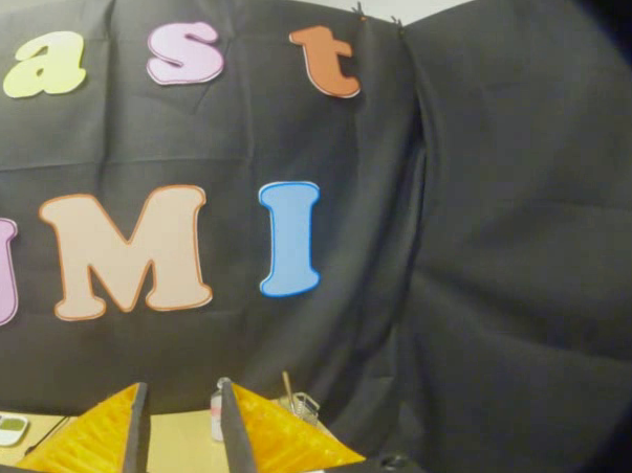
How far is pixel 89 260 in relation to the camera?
590 millimetres

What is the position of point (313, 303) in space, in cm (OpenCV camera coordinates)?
(0.1, 19.4, 85.9)

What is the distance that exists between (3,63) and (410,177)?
116.7cm

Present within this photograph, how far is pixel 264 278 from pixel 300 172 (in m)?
0.31

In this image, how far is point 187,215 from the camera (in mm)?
692

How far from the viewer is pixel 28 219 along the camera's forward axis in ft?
1.72

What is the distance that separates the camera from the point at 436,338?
849mm

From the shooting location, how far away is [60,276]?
56.4cm

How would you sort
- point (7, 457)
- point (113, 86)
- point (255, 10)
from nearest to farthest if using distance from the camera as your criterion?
point (7, 457) → point (113, 86) → point (255, 10)

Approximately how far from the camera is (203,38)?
2.404ft

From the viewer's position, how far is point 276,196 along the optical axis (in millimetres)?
796

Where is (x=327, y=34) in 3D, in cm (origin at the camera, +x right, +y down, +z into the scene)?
(11.3, -71.0, 89.8)

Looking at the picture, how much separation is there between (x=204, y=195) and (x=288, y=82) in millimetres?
432

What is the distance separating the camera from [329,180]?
877mm

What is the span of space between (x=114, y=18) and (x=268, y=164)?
0.64 meters

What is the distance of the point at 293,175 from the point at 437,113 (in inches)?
20.33

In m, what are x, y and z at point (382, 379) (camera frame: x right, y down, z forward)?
(0.240, 0.474, 0.945)

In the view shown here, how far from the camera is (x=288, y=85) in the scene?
82.8 cm

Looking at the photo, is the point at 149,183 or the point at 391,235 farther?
the point at 391,235

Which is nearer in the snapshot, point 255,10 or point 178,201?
point 178,201

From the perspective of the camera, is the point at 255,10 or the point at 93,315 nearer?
the point at 93,315

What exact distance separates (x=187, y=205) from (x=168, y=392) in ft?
1.75

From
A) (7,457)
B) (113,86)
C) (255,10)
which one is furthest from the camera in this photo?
(255,10)
